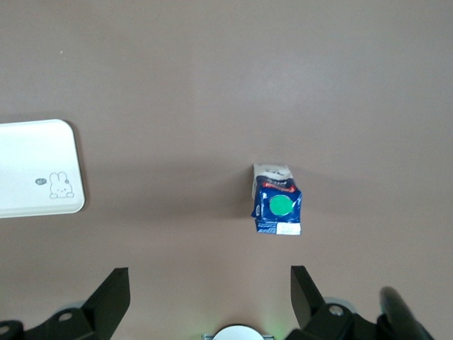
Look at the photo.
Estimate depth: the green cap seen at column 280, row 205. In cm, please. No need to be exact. ~43 cm.
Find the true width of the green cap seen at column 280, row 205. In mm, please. ~35 mm.
